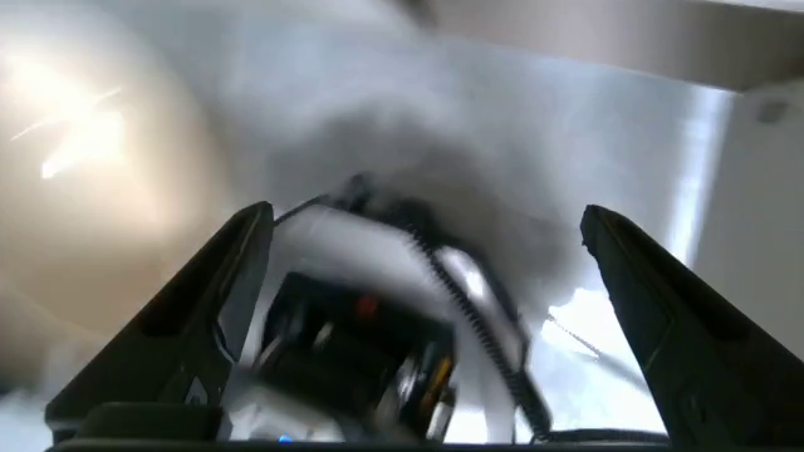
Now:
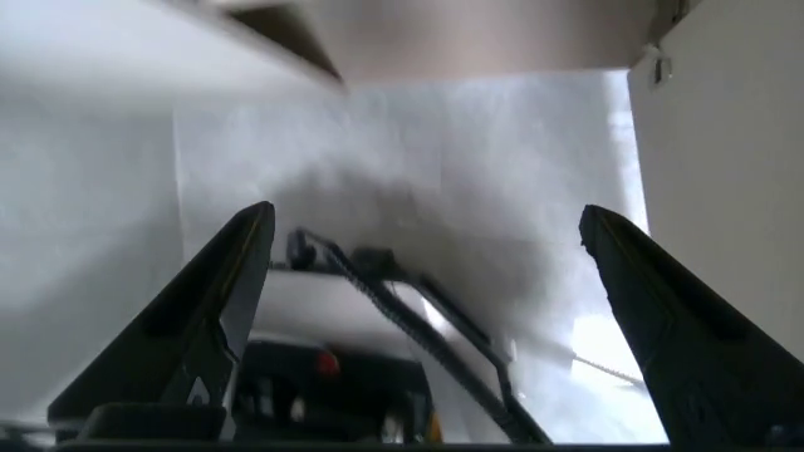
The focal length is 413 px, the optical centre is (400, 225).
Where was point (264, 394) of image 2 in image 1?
[297, 316]
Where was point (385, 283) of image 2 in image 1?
[440, 246]
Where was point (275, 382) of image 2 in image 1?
[314, 310]
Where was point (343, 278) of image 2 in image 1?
[400, 233]
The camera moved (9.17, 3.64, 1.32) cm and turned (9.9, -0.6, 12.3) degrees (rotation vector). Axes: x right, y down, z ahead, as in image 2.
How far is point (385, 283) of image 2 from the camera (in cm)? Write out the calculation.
In image 1: (440, 246)
Lens distortion: small
Corrected for the turn = (440, 246) rotated by (-9.9, 0.6, -12.3) degrees = (457, 309)
Parallax in x = 457 − 385 = 72 px
Pixels from centre = 457 − 400 = 57 px
Depth = (focal length × move right − pixels from centre × move ahead) ÷ parallax = (413 × 9.17 − 57 × 1.32) ÷ 72 = (3787.21 − 75.24) ÷ 72 = 3711.97 ÷ 72 = 51.6 cm
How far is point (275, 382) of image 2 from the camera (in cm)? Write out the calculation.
In image 1: (314, 310)
Lens distortion: small
Corrected for the turn = (314, 310) rotated by (-9.9, 0.6, -12.3) degrees = (343, 404)
Parallax in x = 343 − 275 = 68 px
Pixels from centre = 343 − 400 = -57 px
Depth = (focal length × move right − pixels from centre × move ahead) ÷ parallax = (413 × 9.17 − (-57) × 1.32) ÷ 68 = (3787.21 − (-75.24)) ÷ 68 = 3862.45 ÷ 68 = 56.8 cm
